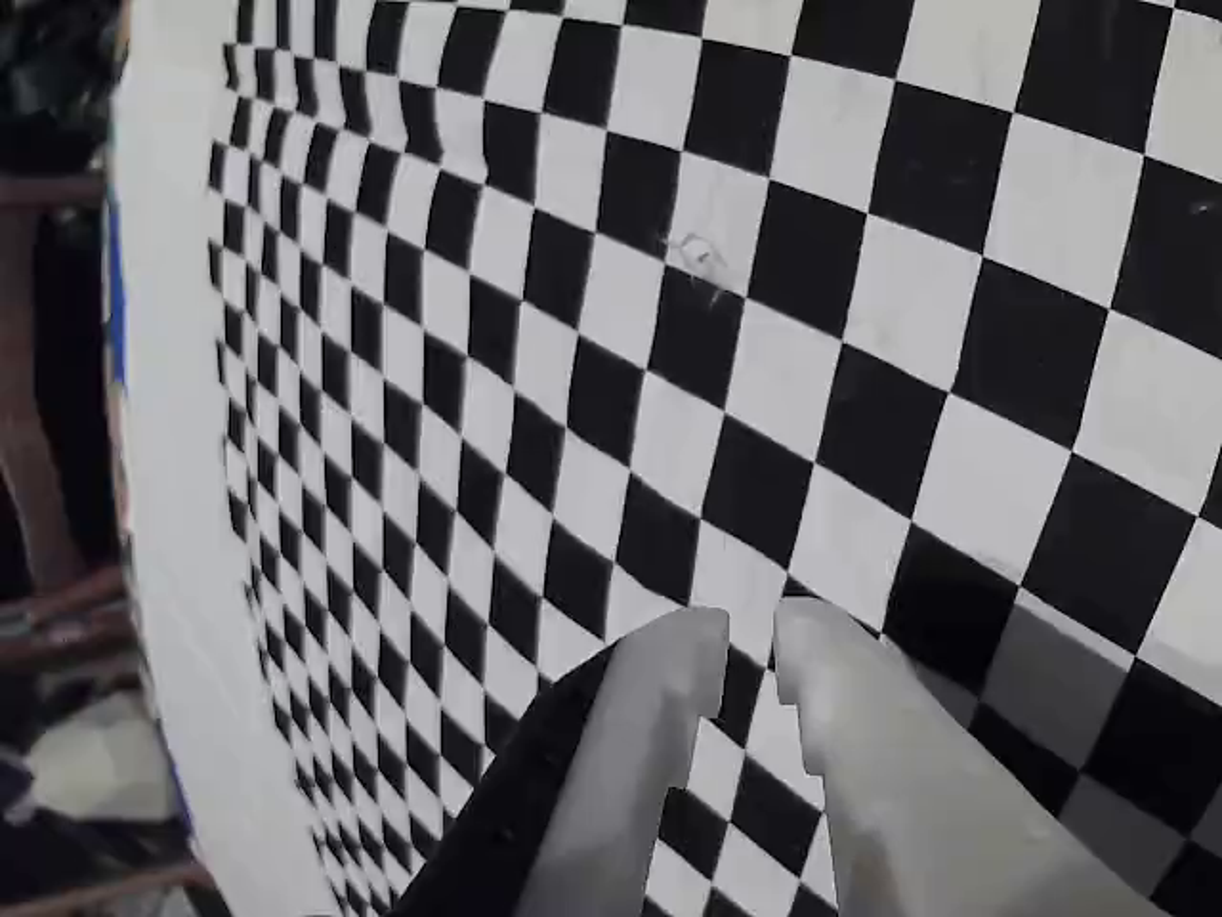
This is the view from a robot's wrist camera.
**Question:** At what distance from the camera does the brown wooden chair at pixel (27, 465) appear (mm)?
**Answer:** approximately 703 millimeters

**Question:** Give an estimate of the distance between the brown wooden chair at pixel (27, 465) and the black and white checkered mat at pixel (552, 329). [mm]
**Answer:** approximately 720 millimeters

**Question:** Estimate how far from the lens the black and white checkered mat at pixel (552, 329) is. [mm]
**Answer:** approximately 208 millimeters

